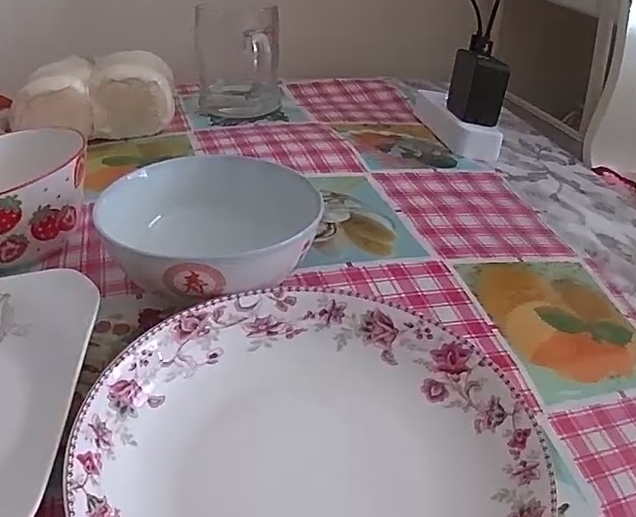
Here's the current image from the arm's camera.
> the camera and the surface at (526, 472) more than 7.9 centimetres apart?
yes
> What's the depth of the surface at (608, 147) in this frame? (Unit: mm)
550 millimetres
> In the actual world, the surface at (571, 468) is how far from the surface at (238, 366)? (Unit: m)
0.160 metres
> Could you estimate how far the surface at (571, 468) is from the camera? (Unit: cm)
21.7 centimetres
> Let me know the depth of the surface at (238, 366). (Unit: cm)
23.5 centimetres
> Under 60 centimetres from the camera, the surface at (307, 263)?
yes
